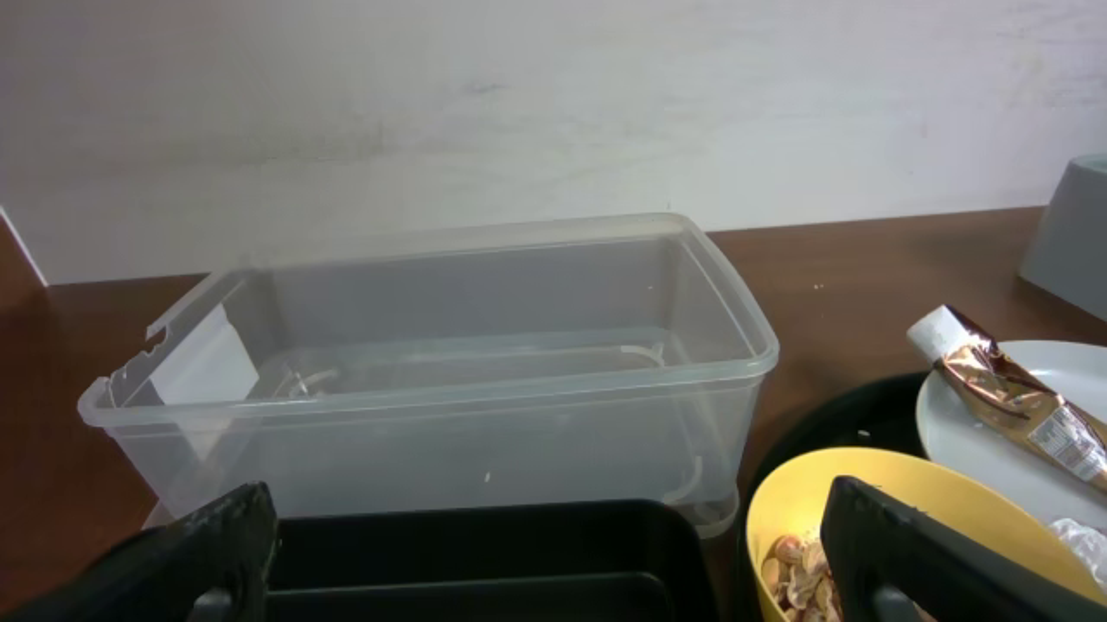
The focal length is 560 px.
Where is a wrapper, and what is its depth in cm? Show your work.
Position in the image: (1014, 396)
Opposite edges: (995, 427), (1035, 377)
Span in the image = √((1035 - 995)² + (427 - 377)²) = 64 px
Actual span ≈ 3.2 cm
Depth = focal length × actual span / span in the image = 560 × 3.2 / 64 = 28.0 cm
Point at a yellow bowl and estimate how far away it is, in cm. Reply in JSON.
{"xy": [955, 498], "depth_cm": 24.0}
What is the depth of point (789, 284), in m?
0.51
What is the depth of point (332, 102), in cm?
53.2
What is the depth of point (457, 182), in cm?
57.6
